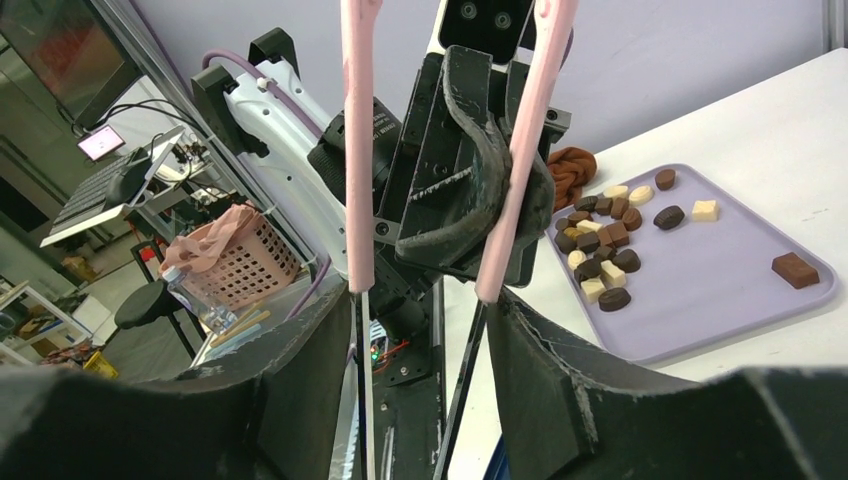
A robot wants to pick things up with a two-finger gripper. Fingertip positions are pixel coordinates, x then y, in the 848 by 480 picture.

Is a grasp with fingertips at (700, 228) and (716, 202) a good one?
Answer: Yes

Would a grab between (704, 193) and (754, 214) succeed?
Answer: No

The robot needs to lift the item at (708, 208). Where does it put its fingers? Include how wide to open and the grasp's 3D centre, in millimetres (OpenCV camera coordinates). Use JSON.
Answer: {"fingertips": [[684, 203], [730, 227]], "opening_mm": 75, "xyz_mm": [355, -33, 536]}

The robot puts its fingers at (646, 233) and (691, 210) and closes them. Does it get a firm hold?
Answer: Yes

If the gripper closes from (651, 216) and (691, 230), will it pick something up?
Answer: Yes

